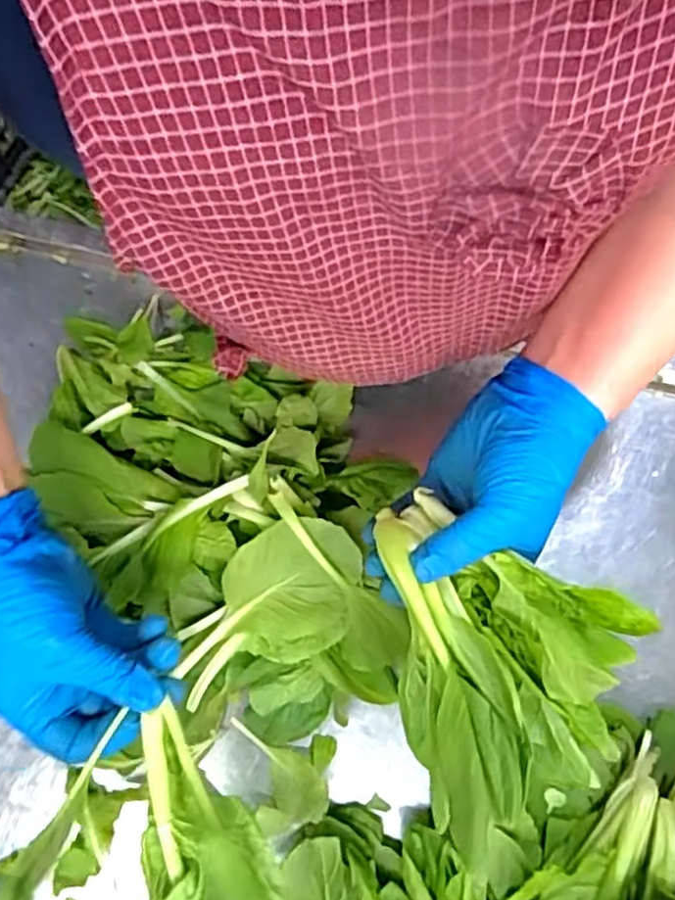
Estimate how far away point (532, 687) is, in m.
0.320
